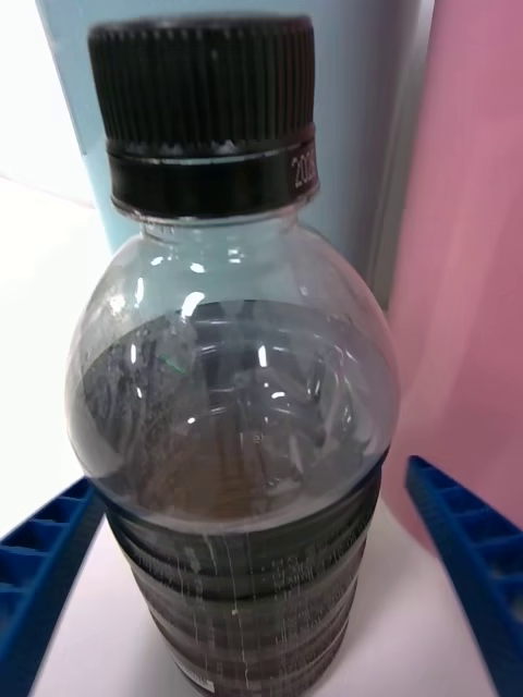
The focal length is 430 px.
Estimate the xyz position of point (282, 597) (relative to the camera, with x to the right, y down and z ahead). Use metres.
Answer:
(0.005, 0.050, 0.087)

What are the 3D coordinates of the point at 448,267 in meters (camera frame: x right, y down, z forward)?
(0.055, -0.024, 0.123)

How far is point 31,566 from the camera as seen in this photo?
3.93 inches

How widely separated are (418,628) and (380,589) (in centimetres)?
1.8

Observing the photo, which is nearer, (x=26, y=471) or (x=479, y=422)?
(x=479, y=422)

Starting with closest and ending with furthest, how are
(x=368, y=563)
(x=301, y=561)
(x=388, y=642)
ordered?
(x=301, y=561) < (x=388, y=642) < (x=368, y=563)

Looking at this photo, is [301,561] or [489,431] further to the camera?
[489,431]

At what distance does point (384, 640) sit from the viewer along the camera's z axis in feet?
0.508

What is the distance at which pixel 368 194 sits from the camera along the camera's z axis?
172 mm

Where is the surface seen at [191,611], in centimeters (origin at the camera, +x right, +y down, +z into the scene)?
(-1.4, 5.6, 9.2)

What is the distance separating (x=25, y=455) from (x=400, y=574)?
19.4cm

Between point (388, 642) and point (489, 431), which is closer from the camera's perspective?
point (489, 431)

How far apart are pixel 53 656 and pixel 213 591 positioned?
0.117 meters

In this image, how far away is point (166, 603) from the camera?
96mm

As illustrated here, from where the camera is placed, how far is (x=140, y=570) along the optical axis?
0.303ft

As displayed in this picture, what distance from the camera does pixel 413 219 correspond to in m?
0.138

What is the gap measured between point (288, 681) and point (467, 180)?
147 mm

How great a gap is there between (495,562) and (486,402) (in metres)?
0.046

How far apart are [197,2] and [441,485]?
0.158 meters

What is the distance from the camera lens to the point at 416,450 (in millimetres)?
166

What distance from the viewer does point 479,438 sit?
0.135 metres

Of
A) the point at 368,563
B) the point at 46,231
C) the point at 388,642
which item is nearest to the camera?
the point at 388,642

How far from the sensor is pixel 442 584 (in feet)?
0.555
